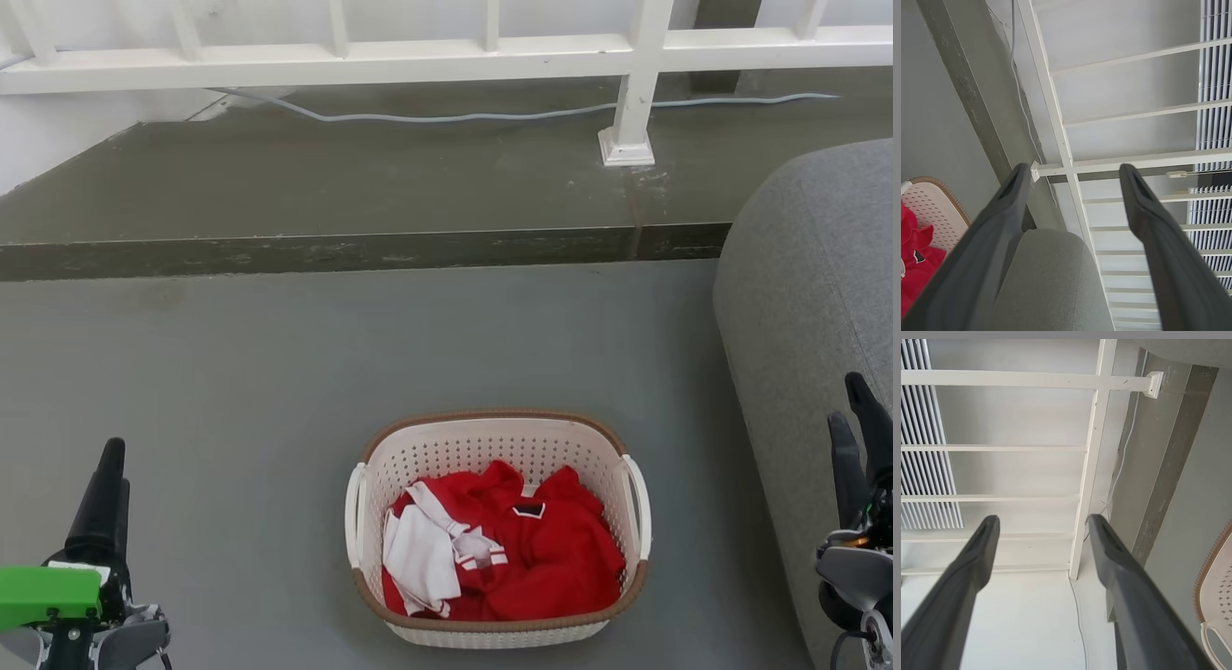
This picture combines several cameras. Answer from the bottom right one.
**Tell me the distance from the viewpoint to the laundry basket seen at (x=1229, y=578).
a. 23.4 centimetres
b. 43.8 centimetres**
b

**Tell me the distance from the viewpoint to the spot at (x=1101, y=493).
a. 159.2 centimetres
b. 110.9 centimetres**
b

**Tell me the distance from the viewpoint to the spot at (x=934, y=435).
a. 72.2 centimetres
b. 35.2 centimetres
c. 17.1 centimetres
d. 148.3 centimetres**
a

